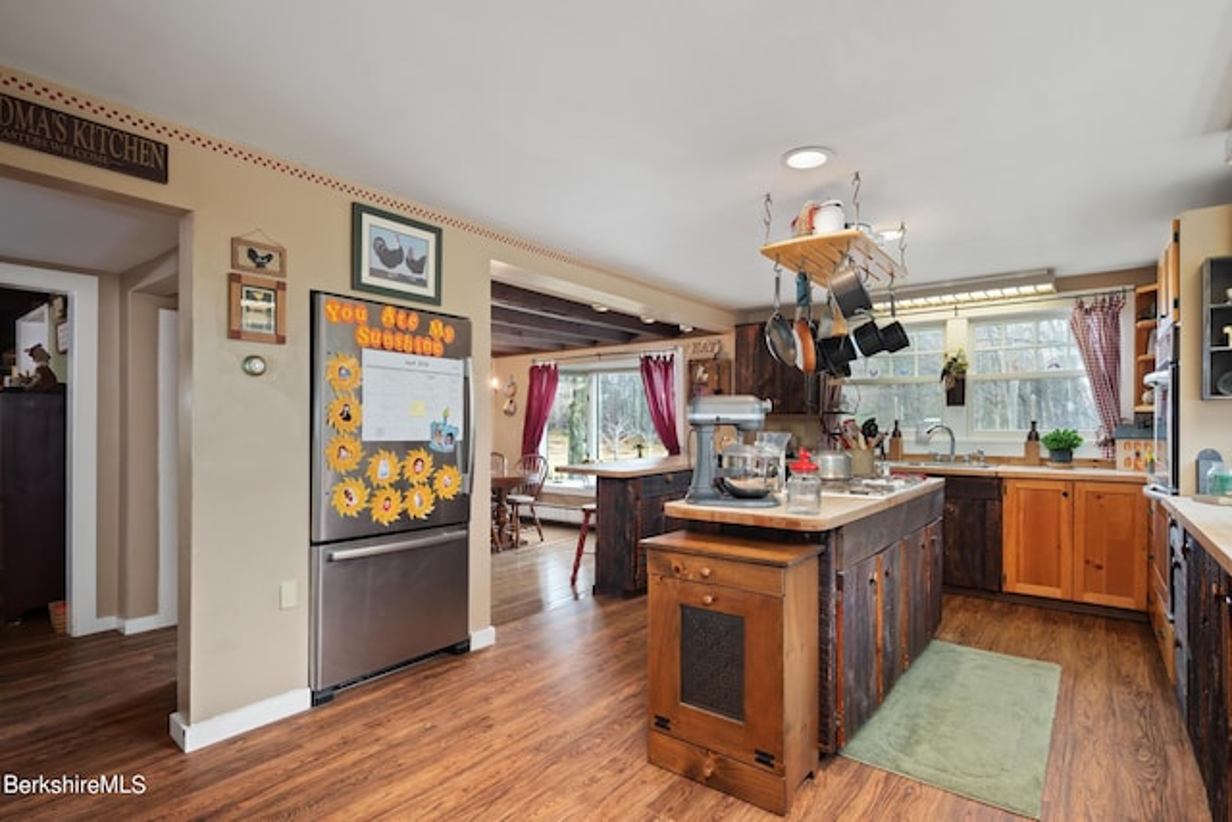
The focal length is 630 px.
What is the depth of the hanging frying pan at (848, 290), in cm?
303.5
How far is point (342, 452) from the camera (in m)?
2.823
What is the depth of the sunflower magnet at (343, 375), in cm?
282.8
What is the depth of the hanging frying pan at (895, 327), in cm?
339.8
